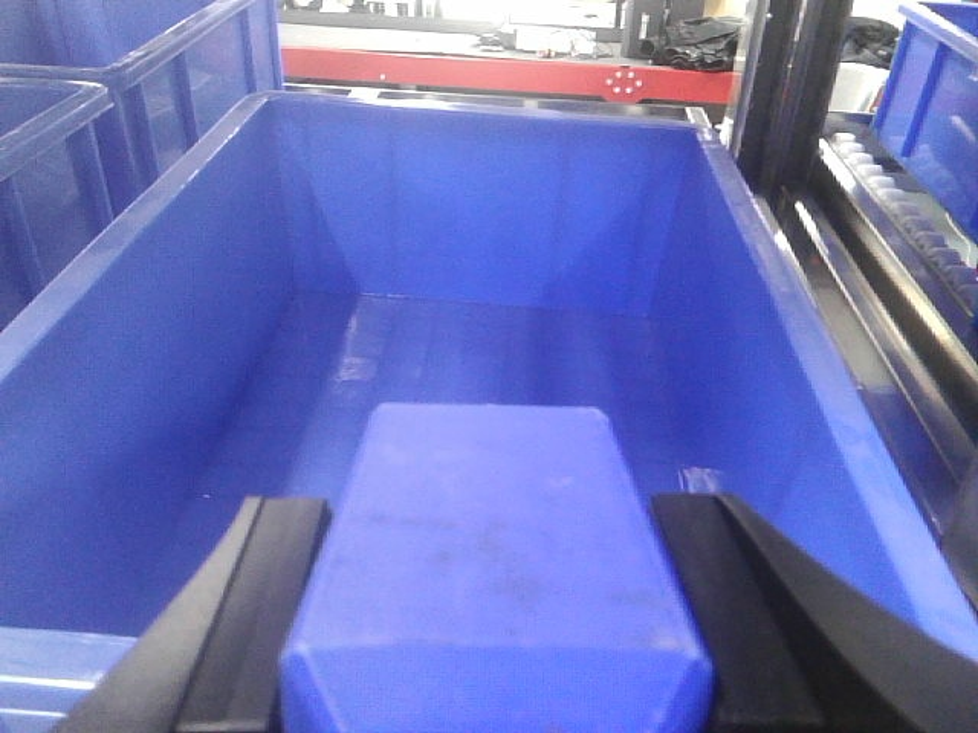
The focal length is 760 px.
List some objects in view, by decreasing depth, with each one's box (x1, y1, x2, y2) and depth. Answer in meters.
- large blue plastic bin: [0, 0, 281, 211], 0.702 m
- large blue plastic bin: [0, 93, 978, 657], 0.649 m
- large blue plastic bin: [0, 78, 112, 330], 0.538 m

